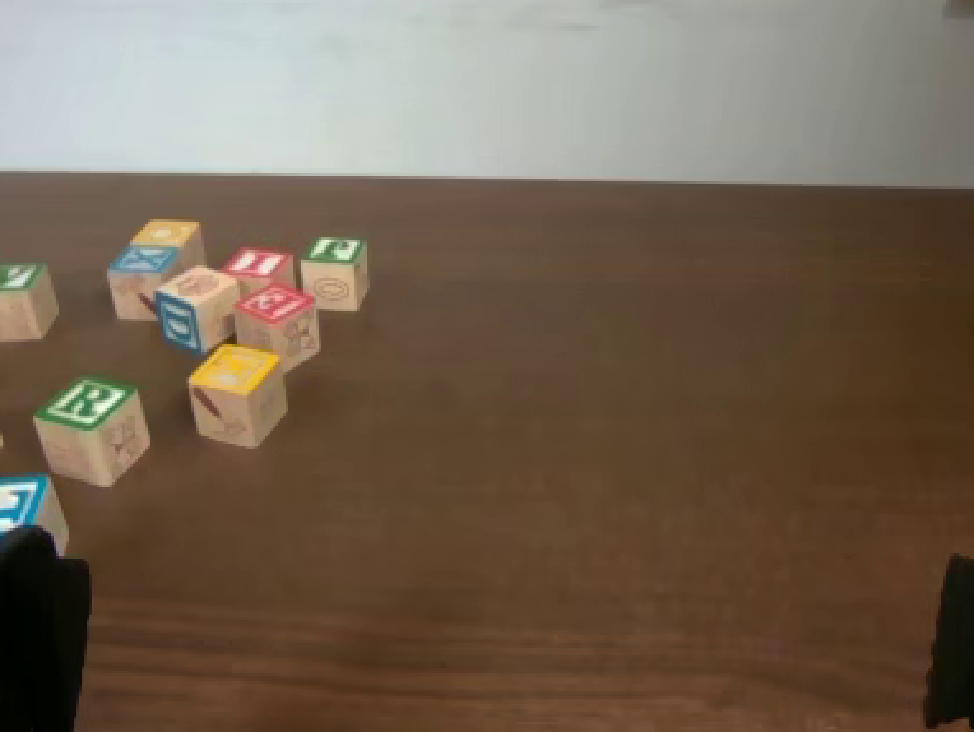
### Always grabbing the leftmost remaining item in view, which of the blue-faced cube at <3, 506> or the yellow-faced cube at <235, 383> gets picked second?
The yellow-faced cube.

### If the blue-faced cube at <3, 506> and the yellow-faced cube at <235, 383> traded places, would the yellow-faced cube at <235, 383> end up to the left or right of the blue-faced cube at <3, 506>?
Left.

